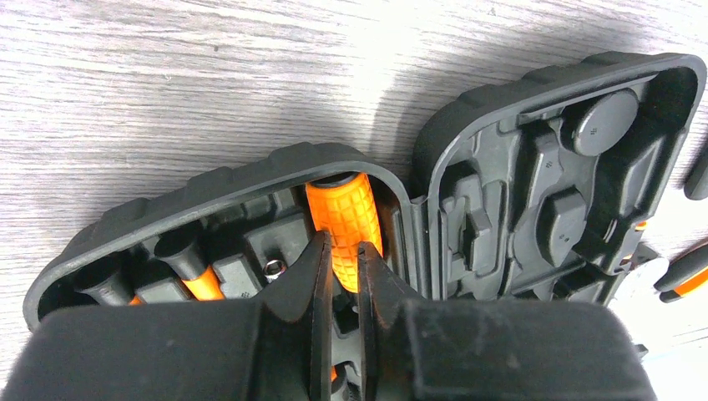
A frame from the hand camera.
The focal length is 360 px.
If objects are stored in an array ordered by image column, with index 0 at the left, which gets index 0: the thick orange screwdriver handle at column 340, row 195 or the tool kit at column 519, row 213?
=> The thick orange screwdriver handle.
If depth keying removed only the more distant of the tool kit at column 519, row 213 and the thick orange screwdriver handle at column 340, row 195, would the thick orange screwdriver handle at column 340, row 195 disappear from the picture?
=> No.
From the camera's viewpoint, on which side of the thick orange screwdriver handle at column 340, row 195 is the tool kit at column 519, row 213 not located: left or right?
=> Left.
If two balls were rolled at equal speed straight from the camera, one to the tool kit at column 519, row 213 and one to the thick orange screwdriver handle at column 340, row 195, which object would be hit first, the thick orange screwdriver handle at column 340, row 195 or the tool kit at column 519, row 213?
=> The thick orange screwdriver handle.
